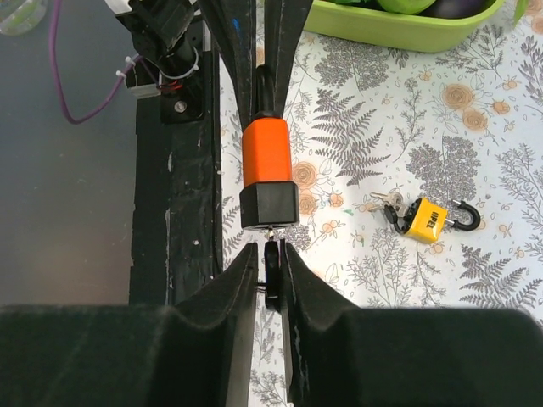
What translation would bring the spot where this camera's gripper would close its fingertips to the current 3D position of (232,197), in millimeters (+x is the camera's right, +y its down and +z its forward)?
(-53, -33, 312)

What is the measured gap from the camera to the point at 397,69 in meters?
0.476

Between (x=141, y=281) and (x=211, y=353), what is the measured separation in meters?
0.440

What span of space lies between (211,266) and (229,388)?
38.5cm

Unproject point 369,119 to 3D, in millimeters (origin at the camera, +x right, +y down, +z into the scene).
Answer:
(136, -122, 462)

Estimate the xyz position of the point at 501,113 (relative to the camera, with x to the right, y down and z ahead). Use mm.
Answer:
(303, -124, 434)

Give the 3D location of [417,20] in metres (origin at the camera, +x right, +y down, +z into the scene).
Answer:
(0.176, -0.226, 0.400)

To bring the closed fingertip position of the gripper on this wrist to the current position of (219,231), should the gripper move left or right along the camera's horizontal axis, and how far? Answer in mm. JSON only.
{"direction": "left", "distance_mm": 70}

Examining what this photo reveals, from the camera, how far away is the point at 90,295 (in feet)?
1.500

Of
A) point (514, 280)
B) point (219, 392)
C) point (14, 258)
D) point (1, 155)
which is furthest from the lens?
point (1, 155)

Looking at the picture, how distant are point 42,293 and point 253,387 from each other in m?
0.327

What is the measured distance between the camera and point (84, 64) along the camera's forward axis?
0.578 meters

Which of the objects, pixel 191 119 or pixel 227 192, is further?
pixel 191 119

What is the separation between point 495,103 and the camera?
0.439m

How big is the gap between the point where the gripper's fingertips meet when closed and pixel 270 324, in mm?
287

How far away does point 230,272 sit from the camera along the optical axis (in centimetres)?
10.6

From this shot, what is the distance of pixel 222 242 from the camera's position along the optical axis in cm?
44.6

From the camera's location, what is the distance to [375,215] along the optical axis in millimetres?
424

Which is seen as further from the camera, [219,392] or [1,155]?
[1,155]

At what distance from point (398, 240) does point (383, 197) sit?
5.8 cm

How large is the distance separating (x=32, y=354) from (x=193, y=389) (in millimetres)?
23

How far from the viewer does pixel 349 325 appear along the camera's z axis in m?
0.034

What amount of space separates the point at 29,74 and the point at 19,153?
15.8cm

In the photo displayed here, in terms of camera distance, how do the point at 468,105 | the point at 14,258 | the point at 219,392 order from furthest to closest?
the point at 14,258 > the point at 468,105 > the point at 219,392

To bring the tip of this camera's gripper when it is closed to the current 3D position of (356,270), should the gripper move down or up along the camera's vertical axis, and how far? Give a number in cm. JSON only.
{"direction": "down", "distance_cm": 5.9}

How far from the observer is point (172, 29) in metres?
0.422

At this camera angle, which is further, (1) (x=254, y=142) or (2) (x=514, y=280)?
(2) (x=514, y=280)
